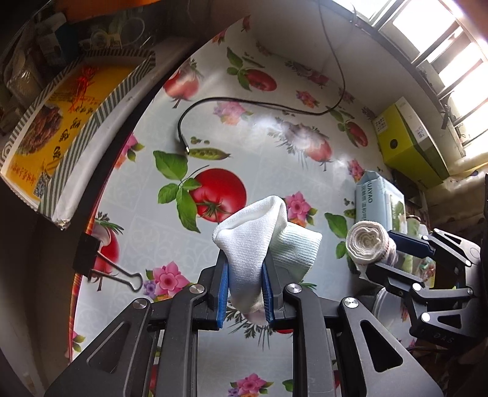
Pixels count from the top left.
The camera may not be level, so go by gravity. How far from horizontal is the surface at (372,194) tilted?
roughly 75 degrees
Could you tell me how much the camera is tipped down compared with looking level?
roughly 66 degrees
